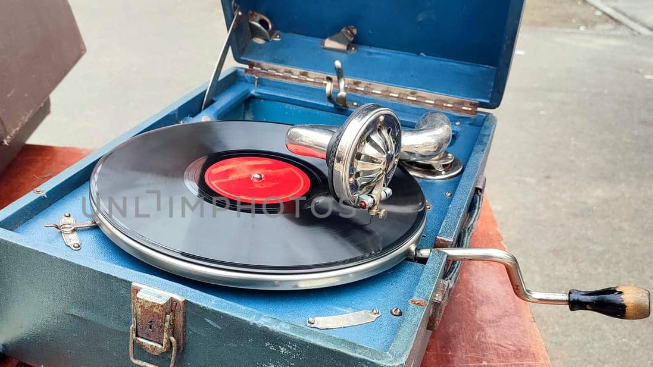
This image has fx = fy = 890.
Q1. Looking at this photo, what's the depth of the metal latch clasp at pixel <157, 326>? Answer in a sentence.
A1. Its depth is about 57.1 centimeters.

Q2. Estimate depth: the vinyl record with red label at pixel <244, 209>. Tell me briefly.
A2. Approximately 66.4 centimeters.

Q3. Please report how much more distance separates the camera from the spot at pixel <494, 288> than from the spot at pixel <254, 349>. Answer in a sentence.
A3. The spot at pixel <494, 288> is 24.6 centimeters farther back.

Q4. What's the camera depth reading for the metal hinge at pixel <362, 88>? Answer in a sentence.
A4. The depth is 92.6 centimeters.

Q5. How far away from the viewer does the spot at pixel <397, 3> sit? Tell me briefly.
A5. Roughly 90.3 centimeters.

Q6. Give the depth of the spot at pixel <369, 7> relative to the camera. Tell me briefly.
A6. Looks like 92.1 centimeters.

